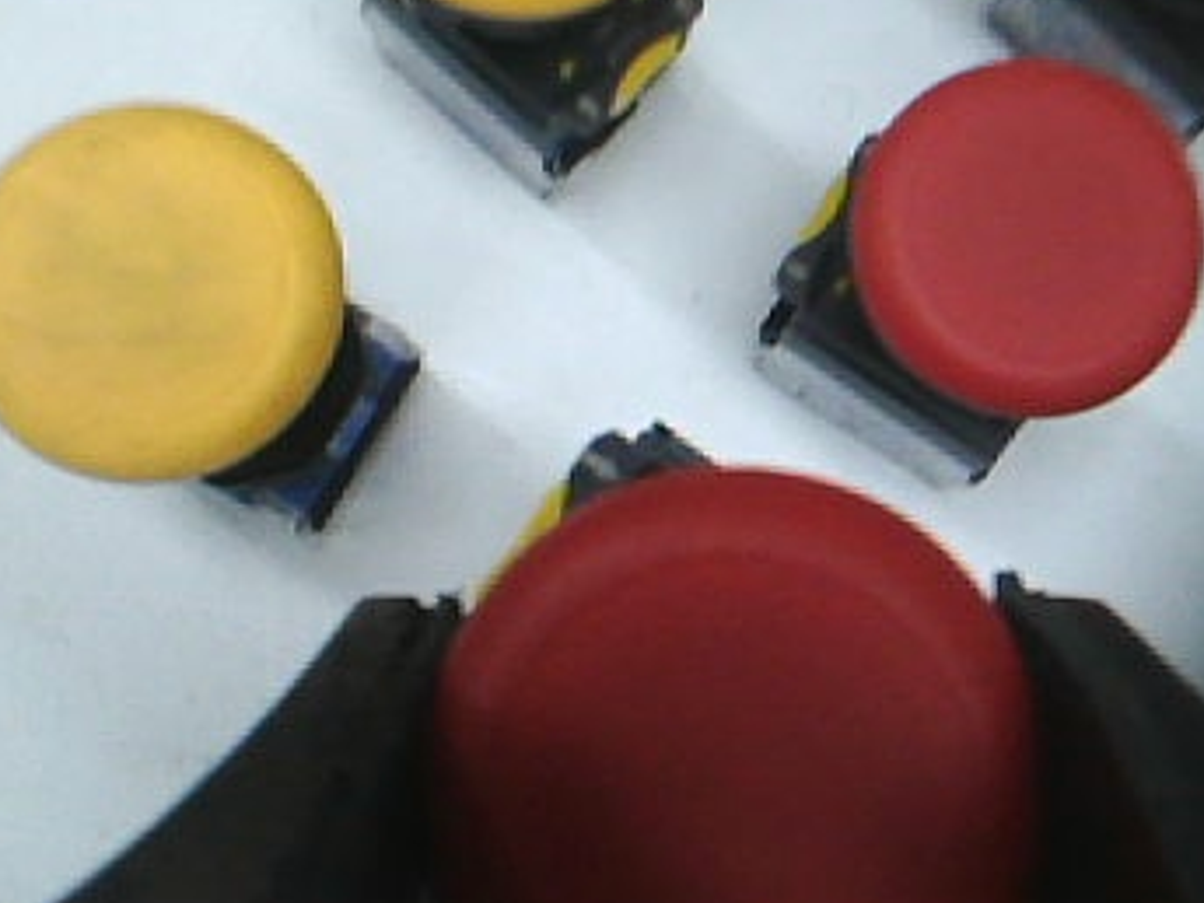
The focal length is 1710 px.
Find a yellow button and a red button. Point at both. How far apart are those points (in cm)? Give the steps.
Yellow button: pixel (148, 257), depth ≈ 17.1 cm
Red button: pixel (733, 712), depth ≈ 10.6 cm
Gap in the image plane ≈ 6.5 cm
Depth gap = 17.1 − 10.6 = 6.5 cm
Straight-line distance = √(gap in the image plane² + depth gap²) = √(6.5² + 6.5²) = 9.2 cm
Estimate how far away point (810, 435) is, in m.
0.251
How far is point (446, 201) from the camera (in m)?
0.251
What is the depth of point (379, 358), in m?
0.221
